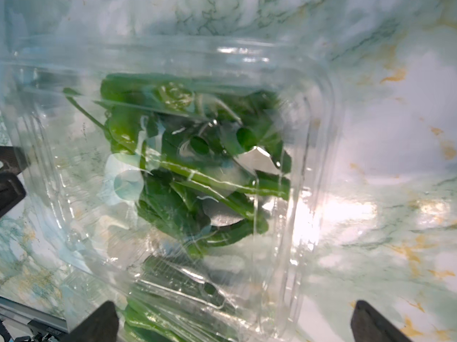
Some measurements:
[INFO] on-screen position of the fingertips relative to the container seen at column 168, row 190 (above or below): Below.
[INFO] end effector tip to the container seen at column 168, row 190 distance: 9.4 centimetres.
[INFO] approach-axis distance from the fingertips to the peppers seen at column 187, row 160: 7.6 centimetres.
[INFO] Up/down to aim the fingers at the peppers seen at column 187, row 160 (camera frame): Up.
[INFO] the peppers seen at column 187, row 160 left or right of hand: Left.
